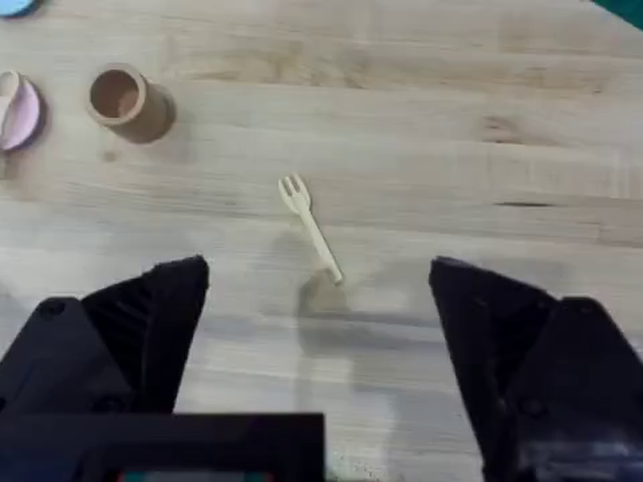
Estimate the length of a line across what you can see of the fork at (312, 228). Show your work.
Actual size ≈ 11.6 cm
Opposite edges: (286, 175), (340, 283)
Size in pixels = sqrt((340 - 286)^2 + (283 - 175)^2) = 121 px
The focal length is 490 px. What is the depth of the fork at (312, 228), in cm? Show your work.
Depth = focal length * actual size / size in pixels = 490 * 11.6 / 121 = 47.0 cm
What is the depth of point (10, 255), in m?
0.48
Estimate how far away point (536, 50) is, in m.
0.47
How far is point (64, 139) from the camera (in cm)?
49.1
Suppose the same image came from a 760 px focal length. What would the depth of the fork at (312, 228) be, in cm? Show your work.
Depth = focal length * actual size / size in pixels = 760 * 11.6 / 121 = 72.9 cm
